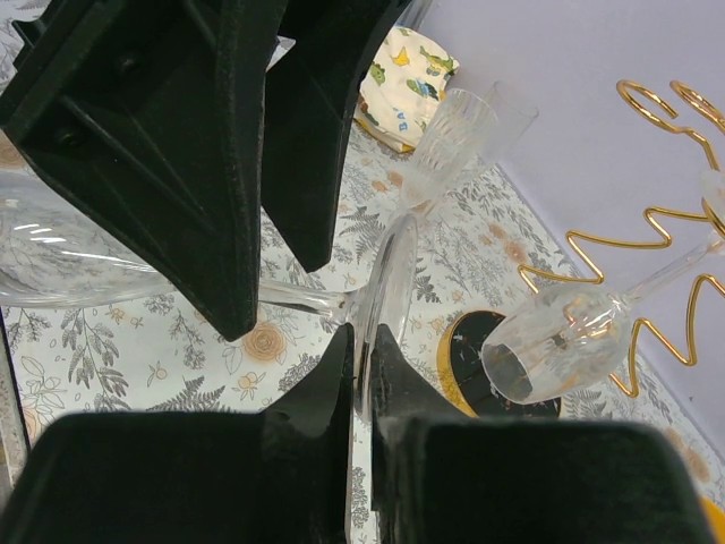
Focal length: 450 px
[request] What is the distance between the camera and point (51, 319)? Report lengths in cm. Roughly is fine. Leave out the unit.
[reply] 34
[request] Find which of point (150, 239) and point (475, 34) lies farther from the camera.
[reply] point (475, 34)
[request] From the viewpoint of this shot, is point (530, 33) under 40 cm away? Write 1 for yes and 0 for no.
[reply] 0
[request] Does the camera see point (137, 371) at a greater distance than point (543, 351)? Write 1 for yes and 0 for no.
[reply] 1
